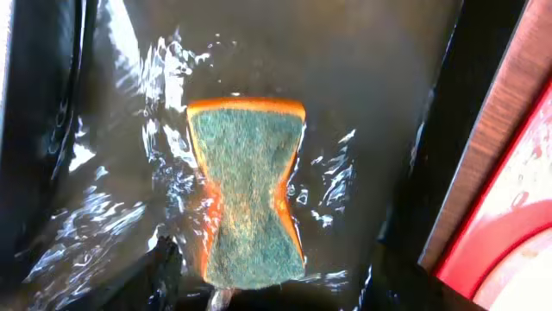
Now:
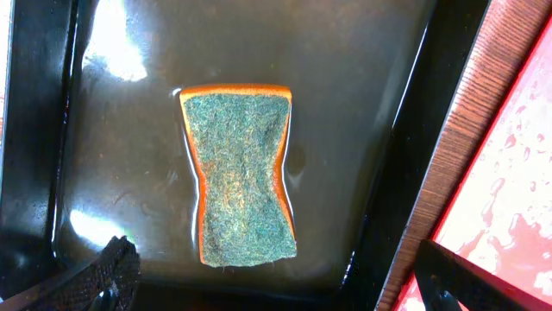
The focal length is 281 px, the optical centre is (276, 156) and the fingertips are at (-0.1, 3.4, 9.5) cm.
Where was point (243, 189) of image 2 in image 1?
[250, 210]
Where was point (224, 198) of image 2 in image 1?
[230, 218]
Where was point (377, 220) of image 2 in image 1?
[394, 240]
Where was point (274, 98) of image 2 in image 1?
[287, 116]
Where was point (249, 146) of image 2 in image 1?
[258, 165]
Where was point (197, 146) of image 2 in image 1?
[204, 163]
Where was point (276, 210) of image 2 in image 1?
[278, 227]
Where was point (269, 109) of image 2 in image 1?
[281, 128]
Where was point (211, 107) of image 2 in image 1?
[220, 123]
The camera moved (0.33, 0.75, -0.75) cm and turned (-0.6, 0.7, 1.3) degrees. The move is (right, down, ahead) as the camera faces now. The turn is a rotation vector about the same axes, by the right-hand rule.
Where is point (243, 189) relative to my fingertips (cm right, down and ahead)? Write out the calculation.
Same point in image 1: (250, 210)
Lens distortion: small
Without the rotation = (250, 210) rotated by (0.6, -0.7, -1.3) degrees = (248, 208)
Shift in y = 208 − 189 = 19 px
Pixels from centre = 208 − 156 = 52 px
Depth = (focal length × move down − pixels from centre × move ahead) ÷ shift = (281 × 0.75 − 52 × (-0.75)) ÷ 19 = (210.75 − (-39)) ÷ 19 = 249.75 ÷ 19 = 13.1 cm
Right of the camera = (x − centre x) × depth ÷ focal length = (243 − 276) × 13.1 ÷ 281 = -1.5 cm
Down from the camera = (y − centre y) × depth ÷ focal length = (189 − 156) × 13.1 ÷ 281 = 1.5 cm
From the fingertips = (right, down, depth) − fingertips = (-1.5, 1.5, 13.1) − (-0.1, 3.4, 9.5) = (-1.4, -1.9, 3.6) cm
Would closing now pinch that exact spot? no
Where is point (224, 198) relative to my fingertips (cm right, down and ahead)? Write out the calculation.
Same point in image 1: (230, 218)
Lens distortion: small
Without the rotation = (230, 218) rotated by (0.6, -0.7, -1.3) degrees = (228, 216)
Shift in y = 216 − 198 = 18 px
Pixels from centre = 216 − 156 = 60 px
Depth = (focal length × move down − pixels from centre × move ahead) ÷ shift = (281 × 0.75 − 60 × (-0.75)) ÷ 18 = (210.75 − (-45)) ÷ 18 = 255.75 ÷ 18 = 14.2 cm
Right of the camera = (x − centre x) × depth ÷ focal length = (224 − 276) × 14.2 ÷ 281 = -2.6 cm
Down from the camera = (y − centre y) × depth ÷ focal length = (198 − 156) × 14.2 ÷ 281 = 2.1 cm
From the fingertips = (right, down, depth) − fingertips = (-2.6, 2.1, 14.2) − (-0.1, 3.4, 9.5) = (-2.5, -1.3, 4.7) cm
Would closing now pinch that exact spot? no
